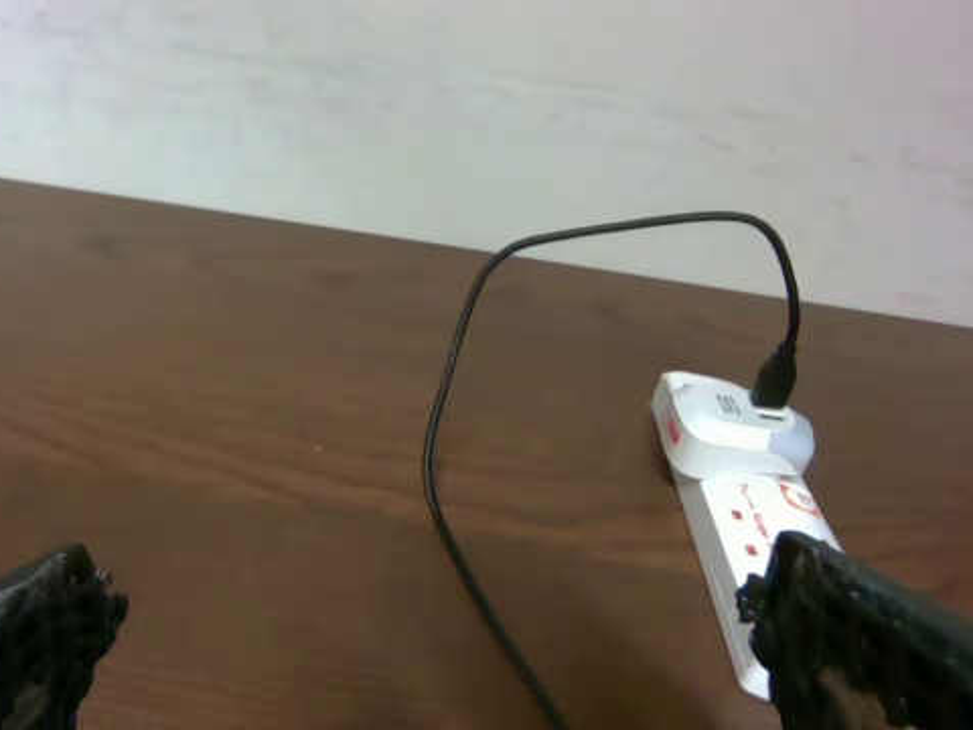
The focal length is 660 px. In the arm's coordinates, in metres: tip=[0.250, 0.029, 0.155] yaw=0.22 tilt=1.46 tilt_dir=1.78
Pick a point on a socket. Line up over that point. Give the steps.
Socket: at (744, 516)
Spot straight below the gripper: below the picture
Offset right in the picture ≈ 0.168 m
Offset up in the picture ≈ 0.170 m
Picture right, in the arm's axes = (cos(yaw), sin(yaw)) = (cos(0.22), sin(0.22)) = (0.976, 0.218)
Picture up, in the arm's axes = (-sin(yaw), cos(yaw)) = (-0.218, 0.976)
Move = offset right × picture right + offset up × picture up = 0.168 × (0.976, 0.218) + 0.170 × (-0.218, 0.976) = (0.127, 0.203) m
New position = tip + move = (0.250, 0.029) + (0.127, 0.203) = (0.377, 0.232) m
Length of the move = √(0.127² + 0.203²) = 0.239 m
Lined up already (within 0.02 m)? 0.239 ≥ 0.02, so no
